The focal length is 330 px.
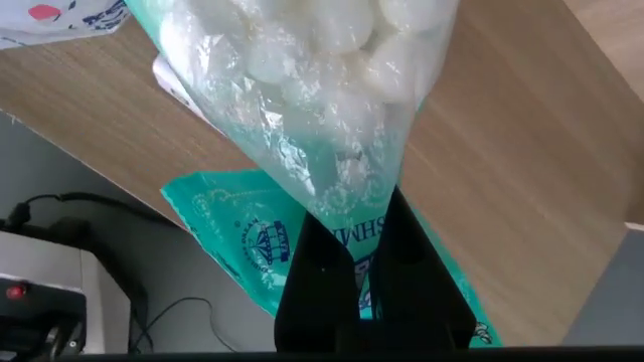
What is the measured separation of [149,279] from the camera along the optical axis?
0.931 metres

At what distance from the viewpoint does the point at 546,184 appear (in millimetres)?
449

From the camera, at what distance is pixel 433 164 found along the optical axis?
1.289 ft

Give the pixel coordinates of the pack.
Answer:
(313, 101)

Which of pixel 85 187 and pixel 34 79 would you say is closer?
pixel 34 79

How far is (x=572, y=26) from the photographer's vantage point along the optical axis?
429mm

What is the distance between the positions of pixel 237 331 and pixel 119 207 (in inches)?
19.74

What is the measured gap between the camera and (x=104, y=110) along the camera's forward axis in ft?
0.955

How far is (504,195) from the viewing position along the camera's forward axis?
0.428 metres

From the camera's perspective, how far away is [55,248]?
748 mm

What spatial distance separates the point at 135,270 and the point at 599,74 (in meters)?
1.099

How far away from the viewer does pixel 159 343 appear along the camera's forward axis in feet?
3.120

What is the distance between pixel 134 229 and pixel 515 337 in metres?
0.928

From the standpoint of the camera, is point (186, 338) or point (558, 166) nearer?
point (558, 166)

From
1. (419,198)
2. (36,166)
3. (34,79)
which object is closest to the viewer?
(34,79)

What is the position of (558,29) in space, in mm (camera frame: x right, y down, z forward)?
(313, -198, 426)

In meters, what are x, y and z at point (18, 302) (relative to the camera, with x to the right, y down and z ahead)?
(-0.688, 0.278, 0.741)

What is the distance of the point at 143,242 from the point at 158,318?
22.4cm
